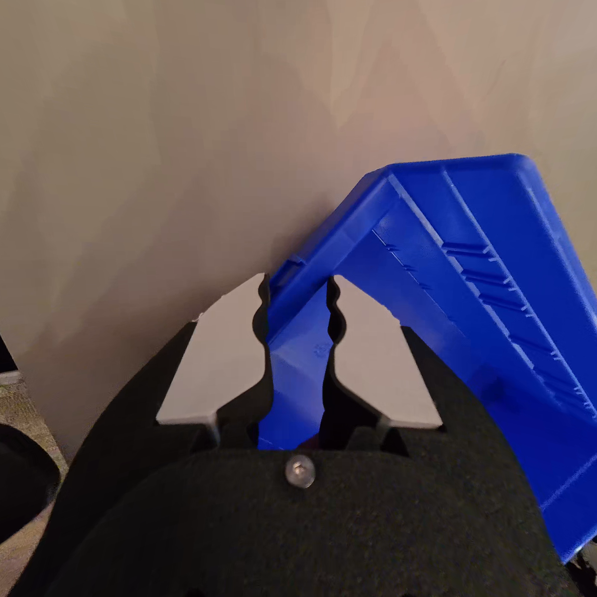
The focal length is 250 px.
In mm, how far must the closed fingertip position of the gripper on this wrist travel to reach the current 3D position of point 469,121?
168

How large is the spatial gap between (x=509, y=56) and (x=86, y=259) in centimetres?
30.0

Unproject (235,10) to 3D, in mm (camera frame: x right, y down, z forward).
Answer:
(-32, -147, 128)

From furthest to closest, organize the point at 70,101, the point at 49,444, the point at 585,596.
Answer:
the point at 585,596 > the point at 49,444 > the point at 70,101

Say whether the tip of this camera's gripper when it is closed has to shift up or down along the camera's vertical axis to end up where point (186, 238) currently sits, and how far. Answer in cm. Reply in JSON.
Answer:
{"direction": "up", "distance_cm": 2.7}

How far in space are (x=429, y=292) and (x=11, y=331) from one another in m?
0.28

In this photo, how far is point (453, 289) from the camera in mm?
176

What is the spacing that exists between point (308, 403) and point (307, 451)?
0.17 meters

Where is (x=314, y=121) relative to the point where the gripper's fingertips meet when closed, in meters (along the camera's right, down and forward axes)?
(0.009, -0.097, 0.009)

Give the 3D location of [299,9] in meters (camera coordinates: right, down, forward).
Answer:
(0.001, -0.155, 0.134)

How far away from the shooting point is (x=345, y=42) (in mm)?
144

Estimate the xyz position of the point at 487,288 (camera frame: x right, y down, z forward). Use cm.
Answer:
(11.4, -0.6, 15.2)

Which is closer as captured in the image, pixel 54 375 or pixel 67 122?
pixel 67 122

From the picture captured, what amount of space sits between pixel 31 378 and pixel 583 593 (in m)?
3.50

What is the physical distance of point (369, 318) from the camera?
95 millimetres

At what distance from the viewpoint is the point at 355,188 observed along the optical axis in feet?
0.45

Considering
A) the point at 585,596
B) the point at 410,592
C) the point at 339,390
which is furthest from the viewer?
the point at 585,596

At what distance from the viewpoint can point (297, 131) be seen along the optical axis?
15.2 centimetres

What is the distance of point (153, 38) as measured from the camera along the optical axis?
124 mm

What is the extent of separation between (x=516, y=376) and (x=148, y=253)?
1.027 ft

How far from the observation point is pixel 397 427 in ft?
0.20

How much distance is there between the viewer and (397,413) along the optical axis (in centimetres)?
6.4

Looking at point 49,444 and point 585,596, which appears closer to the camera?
point 49,444

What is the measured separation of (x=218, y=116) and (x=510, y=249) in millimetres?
165

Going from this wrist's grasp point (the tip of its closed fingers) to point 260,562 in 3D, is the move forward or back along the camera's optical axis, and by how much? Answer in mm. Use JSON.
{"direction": "back", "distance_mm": 104}

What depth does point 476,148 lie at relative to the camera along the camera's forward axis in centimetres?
18.3

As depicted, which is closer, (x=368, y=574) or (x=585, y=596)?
(x=368, y=574)
